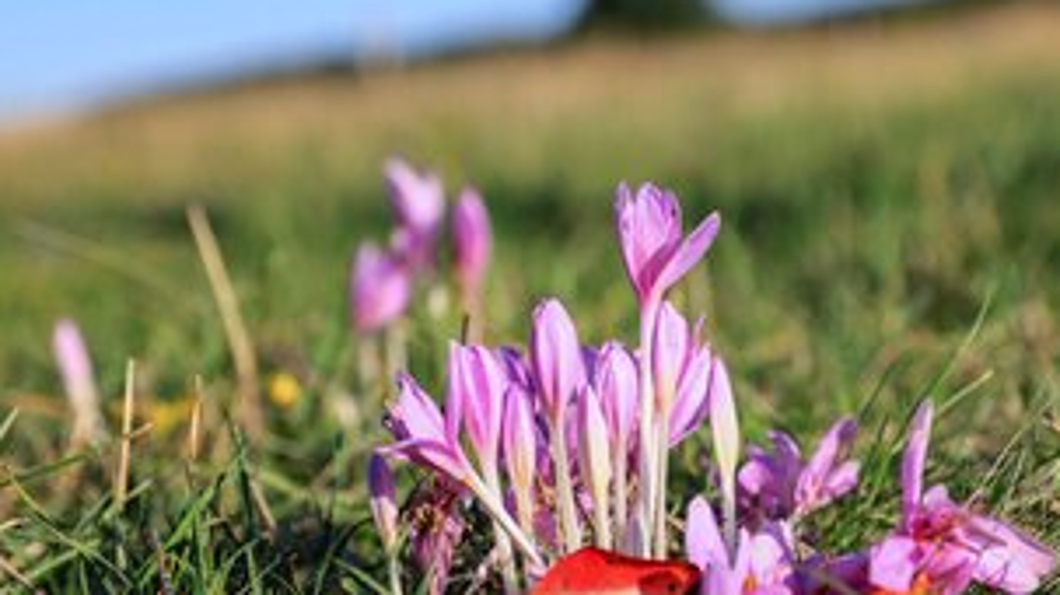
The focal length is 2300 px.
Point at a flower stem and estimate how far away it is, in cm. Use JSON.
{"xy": [564, 488], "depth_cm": 76.7}
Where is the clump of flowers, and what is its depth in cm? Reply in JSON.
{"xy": [736, 561], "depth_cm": 75.0}
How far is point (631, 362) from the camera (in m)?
0.770
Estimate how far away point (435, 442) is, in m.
0.753
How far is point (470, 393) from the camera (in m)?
0.759
